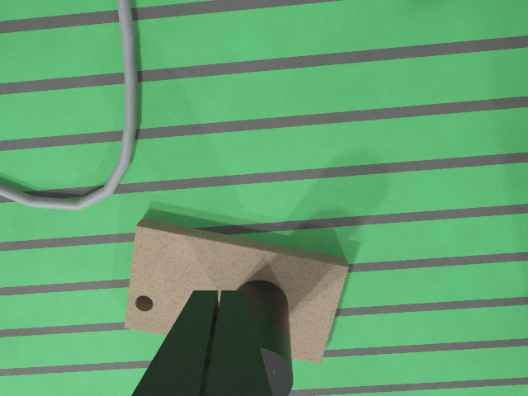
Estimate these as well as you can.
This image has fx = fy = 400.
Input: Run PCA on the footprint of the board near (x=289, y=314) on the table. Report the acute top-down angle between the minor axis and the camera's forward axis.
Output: About 11°.
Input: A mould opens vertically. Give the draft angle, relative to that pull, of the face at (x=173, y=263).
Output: About 90°.
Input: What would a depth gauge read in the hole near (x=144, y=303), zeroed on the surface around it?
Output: About 10 millimetres.
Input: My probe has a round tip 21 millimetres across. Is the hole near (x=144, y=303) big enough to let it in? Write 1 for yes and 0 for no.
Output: 0
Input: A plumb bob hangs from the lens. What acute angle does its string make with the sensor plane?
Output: About 73°.
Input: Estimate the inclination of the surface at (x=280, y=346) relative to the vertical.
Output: About 0°.
